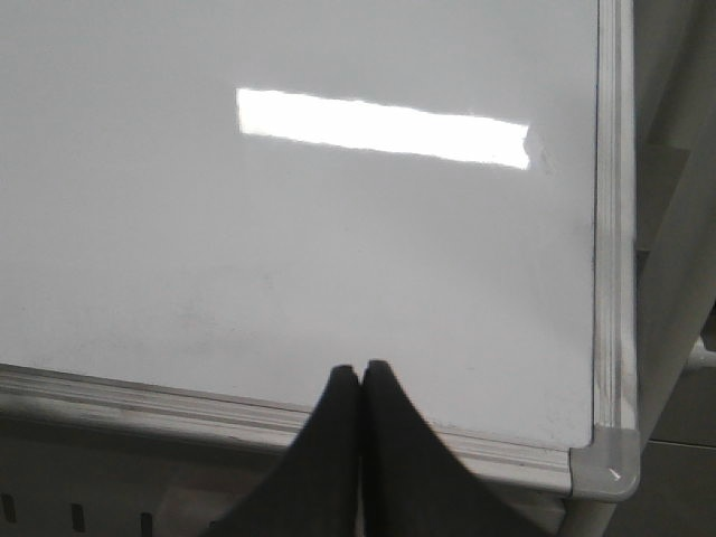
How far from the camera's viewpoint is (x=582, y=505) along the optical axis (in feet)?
0.779

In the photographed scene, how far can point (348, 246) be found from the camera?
26.0 centimetres

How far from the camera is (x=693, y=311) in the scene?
23.1 cm

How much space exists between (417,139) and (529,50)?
81 millimetres

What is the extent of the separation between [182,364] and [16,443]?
0.075 m

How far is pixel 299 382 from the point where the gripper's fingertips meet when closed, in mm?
128

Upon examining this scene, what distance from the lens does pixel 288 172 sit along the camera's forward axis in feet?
0.881

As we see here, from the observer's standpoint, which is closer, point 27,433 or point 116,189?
point 27,433

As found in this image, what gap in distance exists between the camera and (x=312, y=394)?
0.239 metres

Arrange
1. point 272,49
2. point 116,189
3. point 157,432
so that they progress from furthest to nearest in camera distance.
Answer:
point 272,49
point 116,189
point 157,432

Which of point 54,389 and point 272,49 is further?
point 272,49

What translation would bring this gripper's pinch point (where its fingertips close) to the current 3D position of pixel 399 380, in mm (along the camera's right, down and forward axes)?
(16, 23, 126)

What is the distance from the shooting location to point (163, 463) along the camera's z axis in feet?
0.786

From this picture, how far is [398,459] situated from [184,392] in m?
0.179

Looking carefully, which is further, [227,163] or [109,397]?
[227,163]

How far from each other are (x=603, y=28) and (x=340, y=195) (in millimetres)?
172

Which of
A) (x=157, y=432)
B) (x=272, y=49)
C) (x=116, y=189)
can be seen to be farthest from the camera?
(x=272, y=49)

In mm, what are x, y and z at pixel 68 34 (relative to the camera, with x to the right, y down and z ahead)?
(-148, -113, 279)

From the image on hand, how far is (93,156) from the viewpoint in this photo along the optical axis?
263 mm

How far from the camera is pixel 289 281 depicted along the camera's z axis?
25.3cm

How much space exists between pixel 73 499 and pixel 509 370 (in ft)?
0.670

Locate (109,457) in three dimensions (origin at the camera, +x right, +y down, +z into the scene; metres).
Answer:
(-0.109, 0.086, 0.237)

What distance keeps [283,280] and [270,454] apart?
76 mm

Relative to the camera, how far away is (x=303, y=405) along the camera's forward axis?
0.237 meters

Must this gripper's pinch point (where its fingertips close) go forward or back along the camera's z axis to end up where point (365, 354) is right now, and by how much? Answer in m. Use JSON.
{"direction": "forward", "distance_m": 0.128}

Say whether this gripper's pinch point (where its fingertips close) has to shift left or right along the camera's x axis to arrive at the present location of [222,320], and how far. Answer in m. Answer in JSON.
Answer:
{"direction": "left", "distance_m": 0.064}

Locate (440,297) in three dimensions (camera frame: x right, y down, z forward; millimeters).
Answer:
(36, 19, 256)
